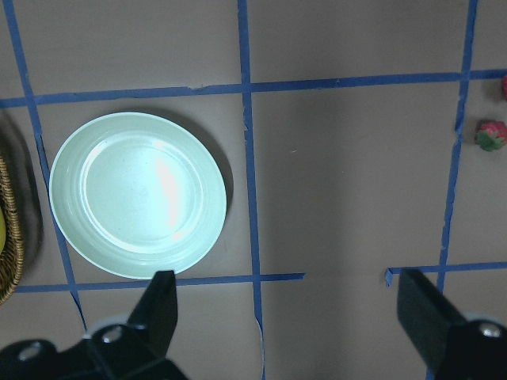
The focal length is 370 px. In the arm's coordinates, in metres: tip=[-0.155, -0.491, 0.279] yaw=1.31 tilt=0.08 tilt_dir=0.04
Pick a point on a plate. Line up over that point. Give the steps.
Plate: at (138, 189)
Where the gripper would land: (268, 155)
Error right in the picture ~ -0.152 m
Error up in the picture ~ -0.036 m
Picture right, in the arm's axes = (cos(yaw), sin(yaw)) = (cos(1.31), sin(1.31)) = (0.258, 0.966)
Picture up, in the arm's axes = (-sin(yaw), cos(yaw)) = (-0.966, 0.258)
Move = error right * picture right + error up * picture up = -0.152 * (0.258, 0.966) + (-0.036) * (-0.966, 0.258) = (-0.004, -0.156) m
Target = tip + move = (-0.155, -0.491) + (-0.004, -0.156) = (-0.159, -0.647) m
Length of the move = sqrt((-0.004)**2 + (-0.156)**2) = 0.156 m
Lined up before the move (within 0.02 m)? 0.156 >= 0.02, so no
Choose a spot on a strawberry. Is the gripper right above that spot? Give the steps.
Strawberry: at (492, 134)
Where the gripper would land: (268, 155)
Error right in the picture ~ 0.238 m
Error up in the picture ~ 0.024 m
Picture right, in the arm's axes = (cos(yaw), sin(yaw)) = (cos(1.31), sin(1.31)) = (0.258, 0.966)
Picture up, in the arm's axes = (-sin(yaw), cos(yaw)) = (-0.966, 0.258)
Move = error right * picture right + error up * picture up = 0.238 * (0.258, 0.966) + 0.024 * (-0.966, 0.258) = (0.038, 0.236) m
Target = tip + move = (-0.155, -0.491) + (0.038, 0.236) = (-0.117, -0.255) m
Length of the move = sqrt(0.038**2 + 0.236**2) = 0.239 m
Lined up (within 0.02 m)? 0.239 >= 0.02, so no
